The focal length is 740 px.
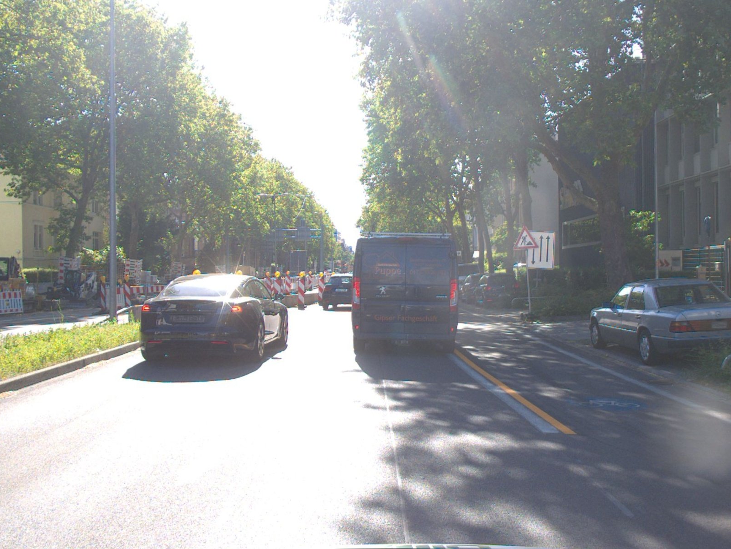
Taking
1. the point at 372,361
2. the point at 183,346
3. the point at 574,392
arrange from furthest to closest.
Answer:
the point at 372,361 → the point at 183,346 → the point at 574,392

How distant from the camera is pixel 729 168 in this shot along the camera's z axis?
3272 cm

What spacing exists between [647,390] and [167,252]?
7487 centimetres

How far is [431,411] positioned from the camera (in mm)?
8329

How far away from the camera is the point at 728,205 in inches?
1318

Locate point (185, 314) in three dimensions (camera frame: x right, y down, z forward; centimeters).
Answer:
(-277, 59, 1149)

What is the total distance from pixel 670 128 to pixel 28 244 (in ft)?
163

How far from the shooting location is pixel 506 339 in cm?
1773

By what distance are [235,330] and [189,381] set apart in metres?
1.34

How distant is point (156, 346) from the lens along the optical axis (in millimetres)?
11439

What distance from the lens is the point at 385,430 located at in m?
7.28

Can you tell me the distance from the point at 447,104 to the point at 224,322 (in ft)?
39.8

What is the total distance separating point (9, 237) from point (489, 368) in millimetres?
57414

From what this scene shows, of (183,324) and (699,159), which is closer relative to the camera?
(183,324)

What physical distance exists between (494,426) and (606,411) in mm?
1724

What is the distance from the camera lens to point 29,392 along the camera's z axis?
9494 mm

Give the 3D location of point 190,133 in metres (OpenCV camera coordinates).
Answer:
(-11.57, -8.89, 49.36)

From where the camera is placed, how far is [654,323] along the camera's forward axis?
41.8 ft

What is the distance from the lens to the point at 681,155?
39.0 m

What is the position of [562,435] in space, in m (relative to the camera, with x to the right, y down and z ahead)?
(1.94, 1.51, 7.20)

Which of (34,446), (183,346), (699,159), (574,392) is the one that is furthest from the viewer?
(699,159)

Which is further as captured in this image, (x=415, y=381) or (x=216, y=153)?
(x=216, y=153)

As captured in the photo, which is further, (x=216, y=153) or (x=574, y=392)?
(x=216, y=153)
